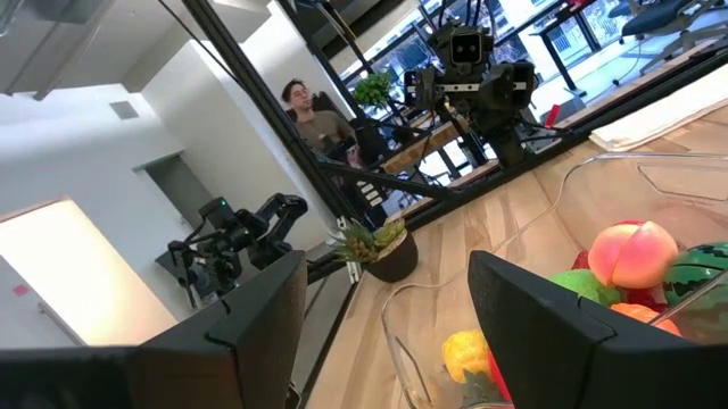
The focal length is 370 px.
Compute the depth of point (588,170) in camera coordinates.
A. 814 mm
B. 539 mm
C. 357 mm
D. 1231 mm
B
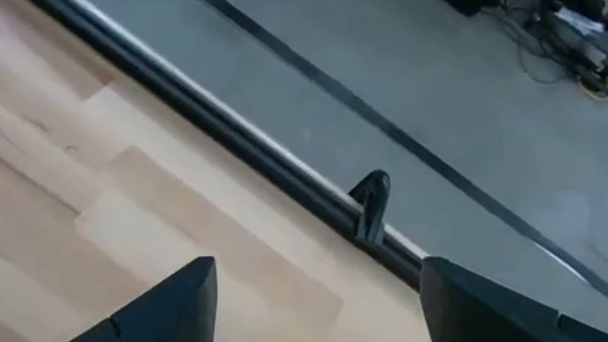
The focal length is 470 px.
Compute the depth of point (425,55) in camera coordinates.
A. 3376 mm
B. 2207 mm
B
